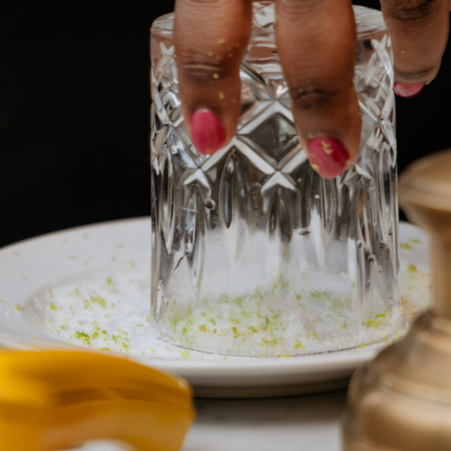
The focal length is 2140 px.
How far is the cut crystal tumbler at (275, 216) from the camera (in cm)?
62.9
